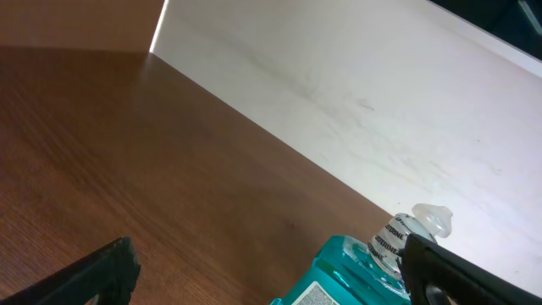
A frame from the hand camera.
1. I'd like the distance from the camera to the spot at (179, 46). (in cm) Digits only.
67.1
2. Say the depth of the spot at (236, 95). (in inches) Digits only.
26.0
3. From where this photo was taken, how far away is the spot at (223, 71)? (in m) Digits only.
0.652
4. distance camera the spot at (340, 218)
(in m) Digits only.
0.493
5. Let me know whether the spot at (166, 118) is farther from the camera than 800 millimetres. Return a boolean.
false
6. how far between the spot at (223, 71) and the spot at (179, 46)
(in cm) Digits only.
13.2
